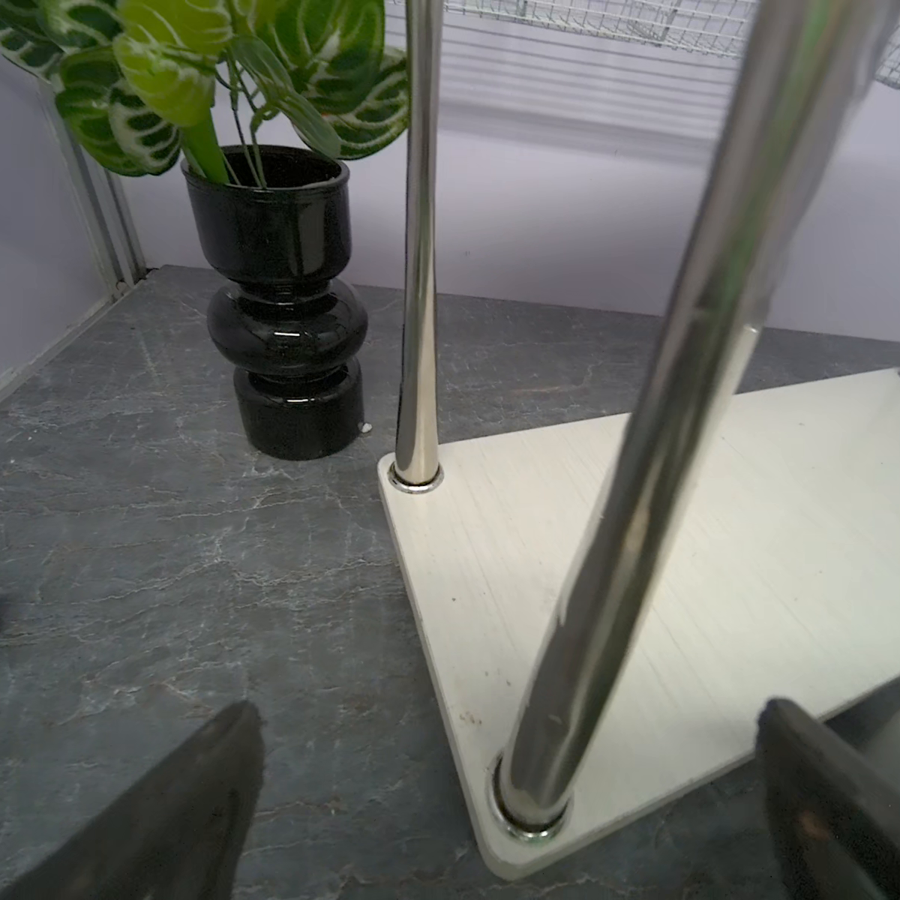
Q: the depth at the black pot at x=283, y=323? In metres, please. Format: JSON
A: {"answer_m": 0.321}
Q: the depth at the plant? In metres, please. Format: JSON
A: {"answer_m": 0.161}
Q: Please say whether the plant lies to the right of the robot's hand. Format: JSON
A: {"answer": false}
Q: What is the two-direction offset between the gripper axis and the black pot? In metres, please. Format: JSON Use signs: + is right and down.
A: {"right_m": -0.135, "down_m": -0.007}
